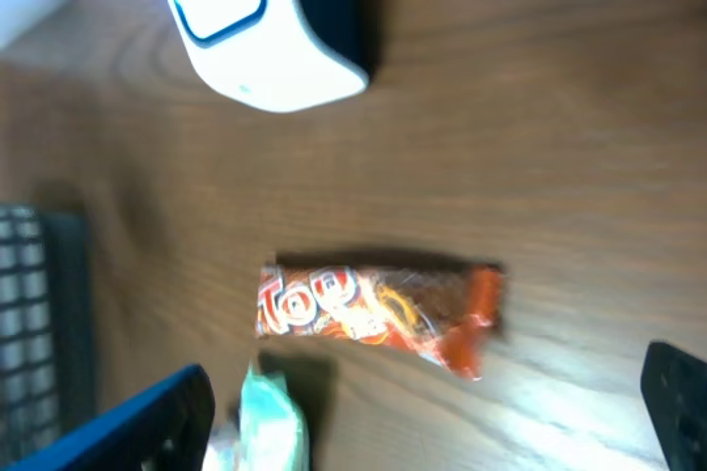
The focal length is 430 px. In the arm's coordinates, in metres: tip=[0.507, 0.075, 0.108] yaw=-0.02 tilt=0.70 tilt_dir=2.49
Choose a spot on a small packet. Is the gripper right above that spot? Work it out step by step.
Small packet: pixel (423, 313)
Spot straight below the gripper: (561, 305)
Gap right in the image ≈ -0.059 m
Gap up in the image ≈ -0.007 m
Image right, in the arm's axes = (cos(yaw), sin(yaw)) = (cos(-0.02), sin(-0.02)) = (1.000, -0.020)
Image up, in the arm's axes = (-sin(yaw), cos(yaw)) = (0.020, 1.000)
Move = gap right × image right + gap up × image up = -0.059 × (1.000, -0.020) + (-0.007) × (0.020, 1.000) = (-0.059, -0.006) m
Goal = tip + move = (0.507, 0.075) + (-0.059, -0.006) = (0.448, 0.069) m
Length of the move = √((-0.059)² + (-0.006)²) = 0.059 m
Lined up (within 0.02 m)? 0.059 ≥ 0.02, so no
